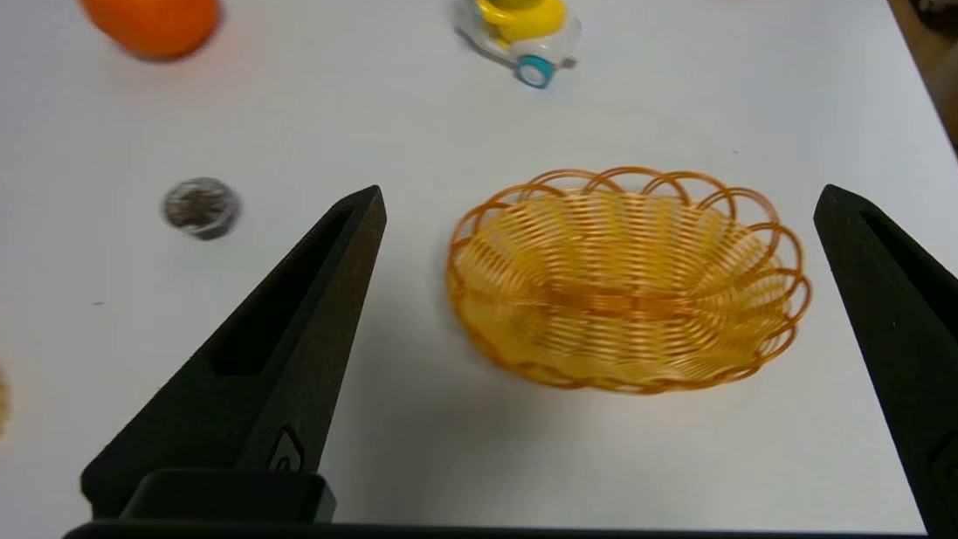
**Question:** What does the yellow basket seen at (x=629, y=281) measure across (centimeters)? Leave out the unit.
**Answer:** 20.9

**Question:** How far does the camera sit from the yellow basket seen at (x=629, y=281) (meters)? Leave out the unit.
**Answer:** 0.314

